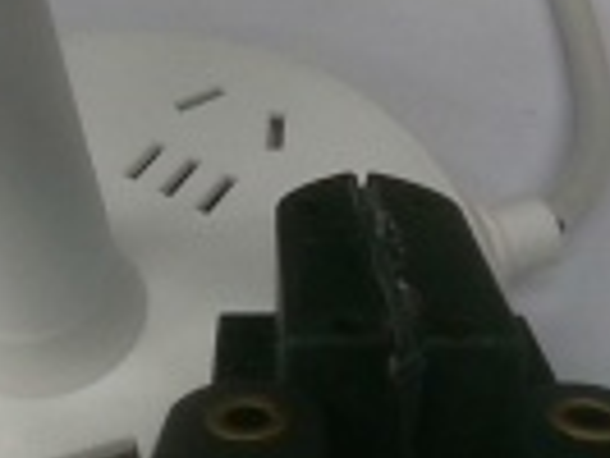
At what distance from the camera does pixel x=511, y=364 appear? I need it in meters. 0.076 meters
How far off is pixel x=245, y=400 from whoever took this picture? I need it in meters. 0.074 meters
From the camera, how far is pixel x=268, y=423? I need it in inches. 2.8 inches
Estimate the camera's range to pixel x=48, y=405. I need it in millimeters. 121 millimeters
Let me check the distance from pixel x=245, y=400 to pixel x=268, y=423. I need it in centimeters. 0.3 centimeters
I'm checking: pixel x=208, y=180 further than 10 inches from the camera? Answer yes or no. no
